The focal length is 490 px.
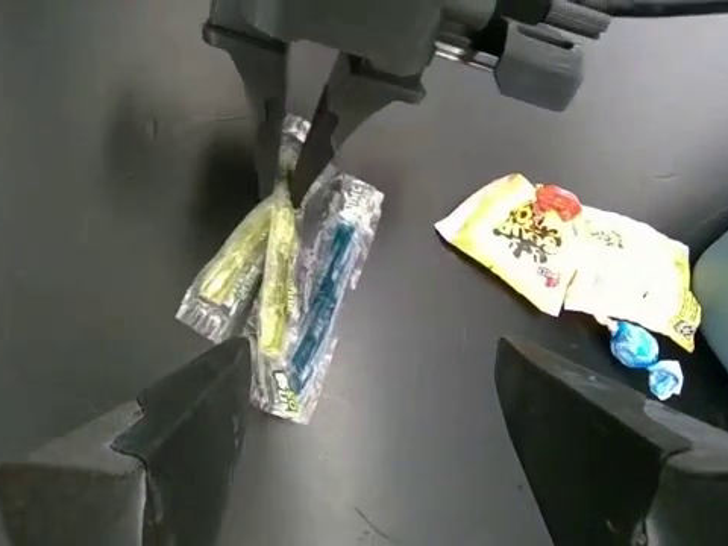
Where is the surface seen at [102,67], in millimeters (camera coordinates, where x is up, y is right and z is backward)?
(94, -120, -215)

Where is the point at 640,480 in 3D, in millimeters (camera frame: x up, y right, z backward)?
(-27, 36, -67)

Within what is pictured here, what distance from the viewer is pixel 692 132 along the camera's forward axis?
0.356 m

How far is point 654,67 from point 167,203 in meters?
0.352

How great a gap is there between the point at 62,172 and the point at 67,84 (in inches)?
1.74

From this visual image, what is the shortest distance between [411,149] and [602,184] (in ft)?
0.418

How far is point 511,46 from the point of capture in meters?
0.164

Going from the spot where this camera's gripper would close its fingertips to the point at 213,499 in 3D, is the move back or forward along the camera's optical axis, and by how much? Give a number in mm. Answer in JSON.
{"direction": "back", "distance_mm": 30}

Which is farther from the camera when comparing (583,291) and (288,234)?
(583,291)

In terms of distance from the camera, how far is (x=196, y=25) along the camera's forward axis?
0.788 feet

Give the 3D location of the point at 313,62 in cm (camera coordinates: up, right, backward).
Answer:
(11.1, -2.7, -25.8)

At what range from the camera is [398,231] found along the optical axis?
244 millimetres

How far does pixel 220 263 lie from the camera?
204mm

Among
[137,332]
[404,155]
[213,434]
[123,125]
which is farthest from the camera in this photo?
[404,155]

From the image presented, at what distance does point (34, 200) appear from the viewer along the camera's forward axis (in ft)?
0.614

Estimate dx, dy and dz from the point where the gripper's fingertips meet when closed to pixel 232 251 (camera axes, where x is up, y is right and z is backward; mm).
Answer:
(28, -58, -97)

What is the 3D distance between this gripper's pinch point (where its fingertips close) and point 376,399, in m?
0.110

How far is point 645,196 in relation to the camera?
12.52 inches

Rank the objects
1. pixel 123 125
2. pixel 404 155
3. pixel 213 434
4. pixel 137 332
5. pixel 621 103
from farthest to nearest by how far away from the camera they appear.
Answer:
pixel 621 103 → pixel 404 155 → pixel 123 125 → pixel 137 332 → pixel 213 434

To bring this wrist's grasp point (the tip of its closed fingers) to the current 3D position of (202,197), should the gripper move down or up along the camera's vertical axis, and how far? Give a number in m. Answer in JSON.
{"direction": "up", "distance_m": 0.052}

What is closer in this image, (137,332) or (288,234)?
(137,332)

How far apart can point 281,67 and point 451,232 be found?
4.80 inches

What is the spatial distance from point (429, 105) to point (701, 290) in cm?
18.7

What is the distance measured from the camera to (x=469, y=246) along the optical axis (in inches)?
9.80

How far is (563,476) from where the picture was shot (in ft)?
0.273

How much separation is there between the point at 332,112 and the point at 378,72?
1.01 inches

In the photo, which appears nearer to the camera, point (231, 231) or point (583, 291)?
point (231, 231)
